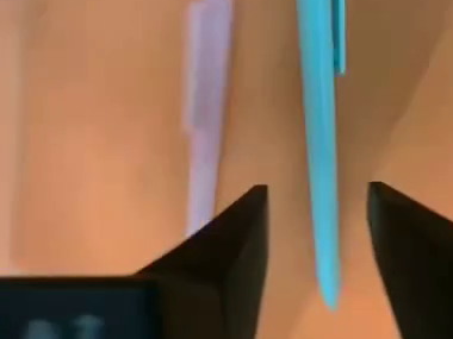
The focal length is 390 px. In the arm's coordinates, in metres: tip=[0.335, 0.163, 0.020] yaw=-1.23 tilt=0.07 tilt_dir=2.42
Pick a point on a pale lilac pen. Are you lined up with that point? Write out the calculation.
Pale lilac pen: at (208, 94)
Going straight down, the gripper lands at: (314, 169)
Error right in the image ≈ -0.033 m
Error up in the image ≈ 0.026 m
Image right, in the arm's axes = (cos(yaw), sin(yaw)) = (cos(-1.23), sin(-1.23)) = (0.334, -0.942)
Image up, in the arm's axes = (-sin(yaw), cos(yaw)) = (0.942, 0.334)
Move = error right × image right + error up × image up = -0.033 × (0.334, -0.942) + 0.026 × (0.942, 0.334) = (0.013, 0.040) m
Goal = tip + move = (0.335, 0.163) + (0.013, 0.040) = (0.348, 0.203) m
Distance to move = √(0.013² + 0.040²) = 0.042 m
Lined up (within 0.02 m)? 0.042 ≥ 0.02, so no
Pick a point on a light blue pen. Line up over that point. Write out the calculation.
Light blue pen: at (320, 119)
Going straight down, the gripper lands at: (314, 169)
Error right in the image ≈ 0.001 m
Error up in the image ≈ 0.018 m
Image right, in the arm's axes = (cos(yaw), sin(yaw)) = (cos(-1.23), sin(-1.23)) = (0.334, -0.942)
Image up, in the arm's axes = (-sin(yaw), cos(yaw)) = (0.942, 0.334)
Move = error right × image right + error up × image up = 0.001 × (0.334, -0.942) + 0.018 × (0.942, 0.334) = (0.017, 0.005) m
Goal = tip + move = (0.335, 0.163) + (0.017, 0.005) = (0.352, 0.168) m
Distance to move = √(0.017² + 0.005²) = 0.018 m
Lined up already (within 0.02 m)? 0.018 < 0.02, so yes
